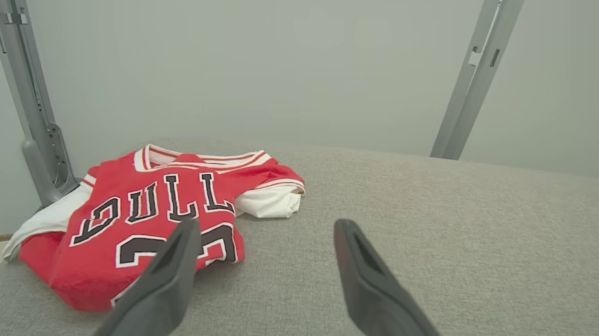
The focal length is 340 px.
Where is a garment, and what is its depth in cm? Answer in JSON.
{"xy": [89, 240], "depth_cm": 23.7}
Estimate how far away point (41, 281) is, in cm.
27.8
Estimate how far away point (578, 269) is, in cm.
30.2
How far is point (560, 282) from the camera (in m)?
0.288
